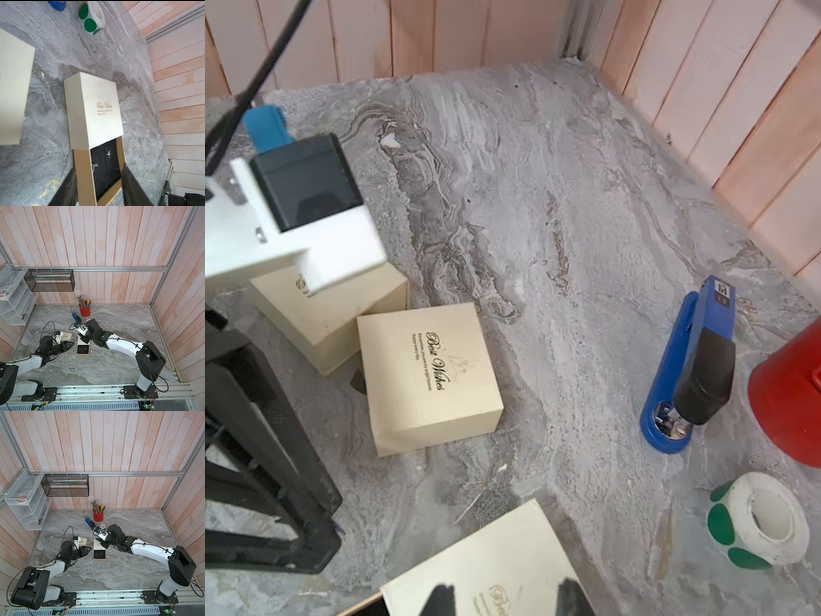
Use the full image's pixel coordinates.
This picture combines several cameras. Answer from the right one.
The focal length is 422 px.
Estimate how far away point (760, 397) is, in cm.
33.7
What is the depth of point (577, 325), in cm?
35.3
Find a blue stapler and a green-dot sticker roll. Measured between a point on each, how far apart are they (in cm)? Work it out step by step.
Blue stapler: pixel (692, 374), depth ≈ 27.4 cm
Green-dot sticker roll: pixel (759, 517), depth ≈ 27.0 cm
Gap across the image ≈ 9.5 cm
Depth gap = 27.4 - 27.0 = 0.4 cm
Total distance = √(gap across the image² + depth gap²) = √(9.5² + 0.4²) = 9.5 cm
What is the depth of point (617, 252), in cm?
40.9
